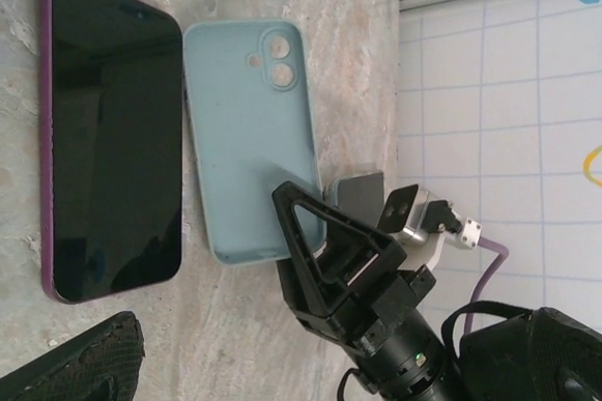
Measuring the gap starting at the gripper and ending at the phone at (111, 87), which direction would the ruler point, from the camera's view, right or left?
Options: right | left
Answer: left
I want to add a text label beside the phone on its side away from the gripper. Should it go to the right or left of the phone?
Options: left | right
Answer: left
